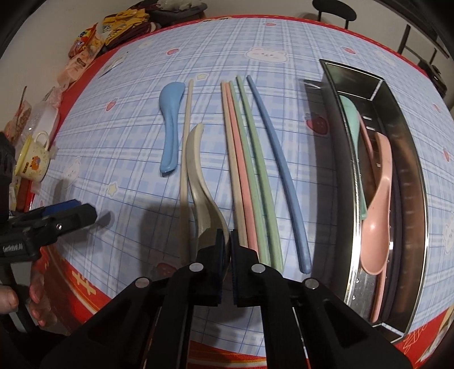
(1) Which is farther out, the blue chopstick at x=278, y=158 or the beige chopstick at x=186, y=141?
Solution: beige chopstick
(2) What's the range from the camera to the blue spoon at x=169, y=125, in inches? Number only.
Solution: 7.1
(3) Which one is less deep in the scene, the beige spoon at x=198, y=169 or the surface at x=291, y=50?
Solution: beige spoon at x=198, y=169
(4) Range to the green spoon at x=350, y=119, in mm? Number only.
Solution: 134
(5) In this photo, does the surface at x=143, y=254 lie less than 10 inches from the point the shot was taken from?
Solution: yes
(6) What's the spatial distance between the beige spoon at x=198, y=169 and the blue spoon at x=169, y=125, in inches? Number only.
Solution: 2.7
